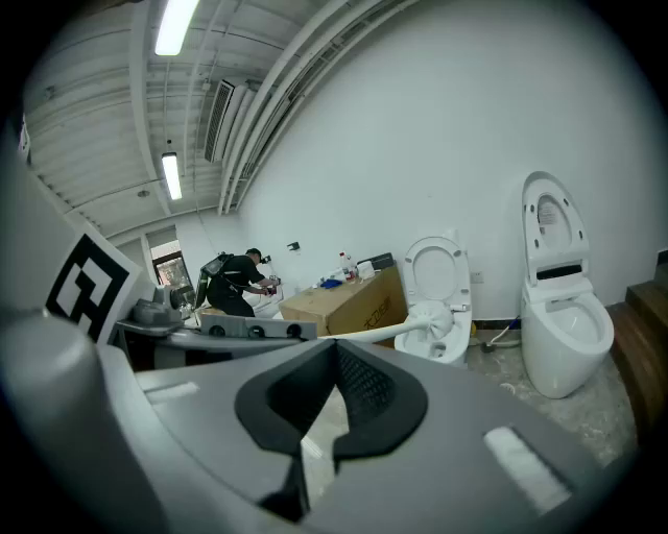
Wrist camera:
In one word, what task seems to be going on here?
Cleaning
What's the distance from my viewpoint to the brush located at (434, 318) (inches)? Leave out the unit.
9.0
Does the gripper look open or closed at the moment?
Mostly closed, holding something
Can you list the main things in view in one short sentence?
There are two white toilets, a white brush, a cardboard box with items on top, a person in dark clothes, ceiling lights and a black-and-white marker.
